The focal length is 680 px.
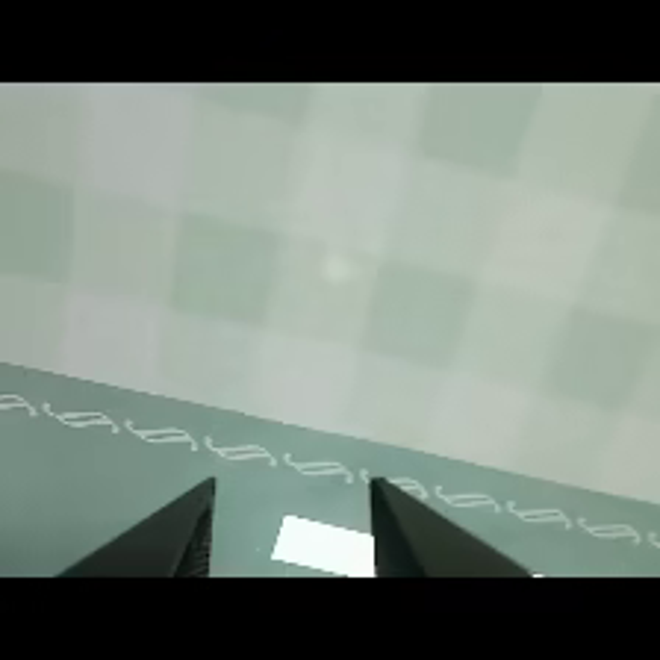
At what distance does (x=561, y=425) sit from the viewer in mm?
301

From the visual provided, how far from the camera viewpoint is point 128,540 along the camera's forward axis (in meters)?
0.15

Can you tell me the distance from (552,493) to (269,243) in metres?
0.18

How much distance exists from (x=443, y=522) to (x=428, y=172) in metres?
0.15

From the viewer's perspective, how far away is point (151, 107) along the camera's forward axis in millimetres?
249

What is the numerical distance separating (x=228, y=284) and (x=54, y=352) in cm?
8.0

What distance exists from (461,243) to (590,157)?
5.5cm

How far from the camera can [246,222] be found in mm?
265

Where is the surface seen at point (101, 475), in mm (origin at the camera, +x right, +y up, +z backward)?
(-85, -49, -309)

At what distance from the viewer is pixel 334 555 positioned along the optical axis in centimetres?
32.8

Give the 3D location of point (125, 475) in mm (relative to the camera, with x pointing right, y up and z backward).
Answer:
(-74, -49, -310)

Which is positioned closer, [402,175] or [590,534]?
[402,175]

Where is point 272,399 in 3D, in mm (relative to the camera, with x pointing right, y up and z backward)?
(-6, -14, -295)

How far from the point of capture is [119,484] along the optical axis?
31.1 cm

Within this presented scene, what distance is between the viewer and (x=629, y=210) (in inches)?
10.29

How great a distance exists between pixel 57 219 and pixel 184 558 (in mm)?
164

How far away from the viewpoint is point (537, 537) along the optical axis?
1.071 feet

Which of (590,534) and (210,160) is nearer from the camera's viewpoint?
(210,160)

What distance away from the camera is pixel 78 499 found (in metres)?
0.31

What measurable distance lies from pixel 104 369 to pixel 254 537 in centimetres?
10.8
